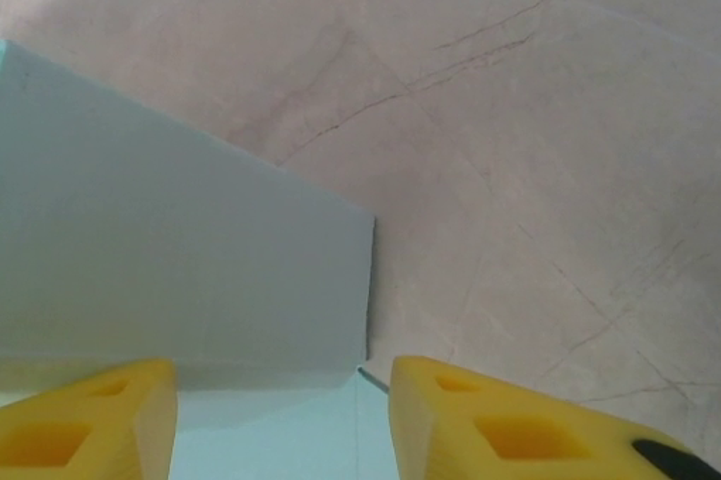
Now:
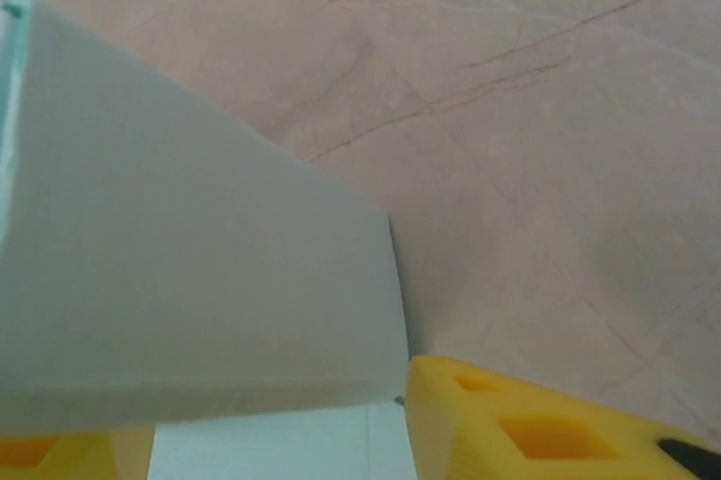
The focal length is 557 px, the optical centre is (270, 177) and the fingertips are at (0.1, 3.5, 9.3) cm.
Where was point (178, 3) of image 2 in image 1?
[181, 3]
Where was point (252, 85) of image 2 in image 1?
[248, 77]
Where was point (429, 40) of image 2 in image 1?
[405, 24]
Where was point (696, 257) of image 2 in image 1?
[655, 219]
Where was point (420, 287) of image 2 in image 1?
[403, 262]
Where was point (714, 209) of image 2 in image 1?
[672, 172]
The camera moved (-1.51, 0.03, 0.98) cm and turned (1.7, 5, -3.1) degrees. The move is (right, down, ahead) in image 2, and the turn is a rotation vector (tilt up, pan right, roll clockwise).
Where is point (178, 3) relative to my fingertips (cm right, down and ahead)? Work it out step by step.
Match in image 1: (181, 3)
Lens distortion: small
With the camera's turn undone = (181, 3) rotated by (-1.7, -5, 3.1) degrees = (141, 12)
Disparity in x = 141 - 178 = -37 px
Pixels from centre = 141 - 270 = -129 px
Depth = (focal length · move right - pixels from centre · move ahead) / disparity = (557 · (-1.51) - (-129) · 0.98) / (-37) = (-841.07 - (-126.42)) / (-37) = -714.65 / (-37) = 19.3 cm
Right of the camera = (x - centre x) · depth / focal length = (178 - 270) · 19.3 / 557 = -3.2 cm
Down from the camera = (y - centre y) · depth / focal length = (3 - 177) · 19.3 / 557 = -6.0 cm
Offset = (right, down, depth) - fingertips = (-3.2, -6.0, 19.3) - (0.1, 3.5, 9.3) = (-3.3, -9.5, 10.0) cm
Would closing now pinch that exact spot? no
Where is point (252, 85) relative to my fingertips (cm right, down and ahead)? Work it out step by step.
Match in image 1: (248, 77)
Lens distortion: small
With the camera's turn undone = (248, 77) rotated by (-1.7, -5, 3.1) degrees = (204, 91)
Disparity in x = 204 - 252 = -48 px
Pixels from centre = 204 - 270 = -66 px
Depth = (focal length · move right - pixels from centre · move ahead) / disparity = (557 · (-1.51) - (-66) · 0.98) / (-48) = (-841.07 - (-64.68)) / (-48) = -776.39 / (-48) = 16.2 cm
Right of the camera = (x - centre x) · depth / focal length = (252 - 270) · 16.2 / 557 = -0.5 cm
Down from the camera = (y - centre y) · depth / focal length = (85 - 177) · 16.2 / 557 = -2.7 cm
Offset = (right, down, depth) - fingertips = (-0.5, -2.7, 16.2) - (0.1, 3.5, 9.3) = (-0.6, -6.2, 6.9) cm
Would closing now pinch that exact spot? no
